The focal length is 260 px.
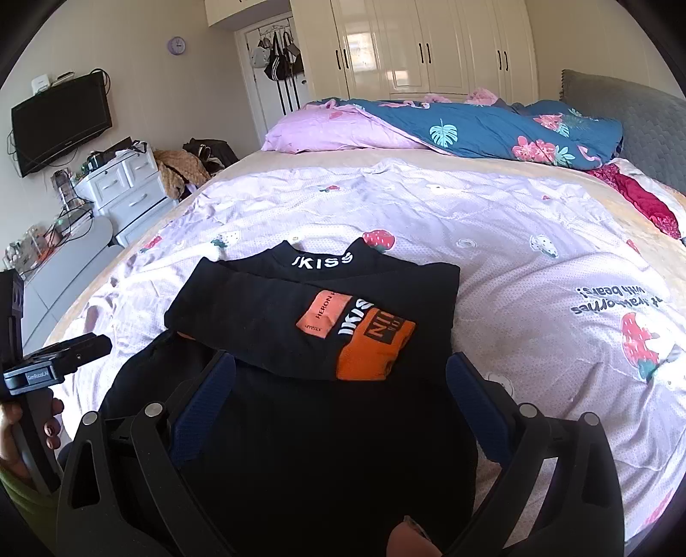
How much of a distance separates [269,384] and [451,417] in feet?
0.562

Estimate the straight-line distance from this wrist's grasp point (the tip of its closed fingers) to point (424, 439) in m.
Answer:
0.117

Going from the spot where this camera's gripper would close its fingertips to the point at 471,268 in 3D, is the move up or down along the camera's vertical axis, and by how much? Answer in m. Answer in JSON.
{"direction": "up", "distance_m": 0.055}

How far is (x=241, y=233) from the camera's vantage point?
0.518 meters

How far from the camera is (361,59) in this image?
1.852 m

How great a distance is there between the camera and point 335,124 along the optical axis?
3.465 feet

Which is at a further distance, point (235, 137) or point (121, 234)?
point (235, 137)

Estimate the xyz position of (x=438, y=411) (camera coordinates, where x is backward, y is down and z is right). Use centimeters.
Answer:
(-19.0, 10.9, 8.2)

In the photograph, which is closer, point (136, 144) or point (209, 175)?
point (136, 144)

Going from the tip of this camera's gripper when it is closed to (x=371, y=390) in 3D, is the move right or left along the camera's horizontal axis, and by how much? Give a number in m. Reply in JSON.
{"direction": "right", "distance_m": 0.026}

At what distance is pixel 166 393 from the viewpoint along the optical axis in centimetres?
23.2

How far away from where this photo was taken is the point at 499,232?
395 millimetres

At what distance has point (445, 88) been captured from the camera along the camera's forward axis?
189.3 centimetres

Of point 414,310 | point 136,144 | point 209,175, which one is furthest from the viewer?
point 209,175

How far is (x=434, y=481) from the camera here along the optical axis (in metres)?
0.142

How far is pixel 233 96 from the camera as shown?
241.5 centimetres

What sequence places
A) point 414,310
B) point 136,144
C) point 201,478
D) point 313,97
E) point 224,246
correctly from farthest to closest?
point 313,97 > point 136,144 > point 224,246 > point 414,310 > point 201,478

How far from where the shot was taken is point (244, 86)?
2568mm

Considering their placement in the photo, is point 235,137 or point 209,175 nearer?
point 209,175

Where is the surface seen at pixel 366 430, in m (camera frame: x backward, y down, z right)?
(-0.190, 0.121, 0.021)

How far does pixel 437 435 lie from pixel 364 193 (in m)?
0.528

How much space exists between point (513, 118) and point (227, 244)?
1045 millimetres

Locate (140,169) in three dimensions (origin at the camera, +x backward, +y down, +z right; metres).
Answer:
(-1.208, -0.721, -1.283)

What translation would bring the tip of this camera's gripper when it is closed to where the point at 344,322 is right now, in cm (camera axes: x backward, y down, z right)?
(-15.5, 0.8, 0.3)

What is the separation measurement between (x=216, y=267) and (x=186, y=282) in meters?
0.060

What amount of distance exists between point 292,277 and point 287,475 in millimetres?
267

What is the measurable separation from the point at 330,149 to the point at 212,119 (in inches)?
80.14
